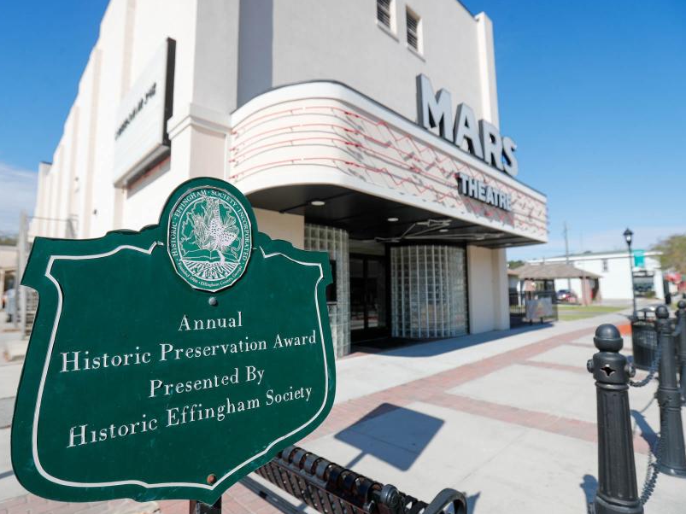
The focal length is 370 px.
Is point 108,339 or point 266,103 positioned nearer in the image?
point 108,339

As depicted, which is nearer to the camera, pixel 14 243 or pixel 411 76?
pixel 411 76

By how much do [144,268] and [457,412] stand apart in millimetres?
5050

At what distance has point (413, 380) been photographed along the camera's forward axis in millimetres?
7389

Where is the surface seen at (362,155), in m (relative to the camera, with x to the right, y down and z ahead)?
(0.34, -1.81, 6.68)

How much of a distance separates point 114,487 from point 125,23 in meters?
14.8

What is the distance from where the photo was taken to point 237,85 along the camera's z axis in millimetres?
8040

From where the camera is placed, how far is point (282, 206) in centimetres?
794

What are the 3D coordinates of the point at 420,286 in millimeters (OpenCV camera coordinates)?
(2816, 1073, 13701)

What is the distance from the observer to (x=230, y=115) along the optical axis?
7575 millimetres

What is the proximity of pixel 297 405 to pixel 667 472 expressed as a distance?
3.92m

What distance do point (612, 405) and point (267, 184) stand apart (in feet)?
18.0

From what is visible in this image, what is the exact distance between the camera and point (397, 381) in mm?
7326

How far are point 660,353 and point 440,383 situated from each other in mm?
3623

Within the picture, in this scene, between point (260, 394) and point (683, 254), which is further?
point (683, 254)

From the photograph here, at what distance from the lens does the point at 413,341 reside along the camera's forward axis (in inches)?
505

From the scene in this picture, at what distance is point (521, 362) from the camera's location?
906 cm

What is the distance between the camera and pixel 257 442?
1881mm

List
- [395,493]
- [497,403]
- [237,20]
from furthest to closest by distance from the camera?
[237,20]
[497,403]
[395,493]

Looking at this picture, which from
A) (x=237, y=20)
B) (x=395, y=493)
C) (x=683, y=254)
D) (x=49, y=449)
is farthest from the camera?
(x=683, y=254)

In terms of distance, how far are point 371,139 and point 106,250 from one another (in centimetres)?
595

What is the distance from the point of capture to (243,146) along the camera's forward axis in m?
7.04

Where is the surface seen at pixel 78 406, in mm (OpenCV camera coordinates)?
(-1015, 573, 1400)
